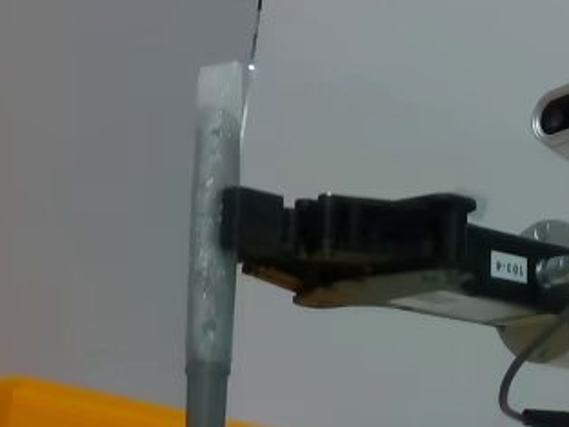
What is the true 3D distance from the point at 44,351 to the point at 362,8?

40.5 cm

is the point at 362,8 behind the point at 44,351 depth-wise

yep

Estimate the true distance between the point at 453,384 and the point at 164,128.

31.3 cm

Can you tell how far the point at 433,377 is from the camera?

90.7 cm

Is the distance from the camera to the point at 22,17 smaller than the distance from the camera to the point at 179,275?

yep

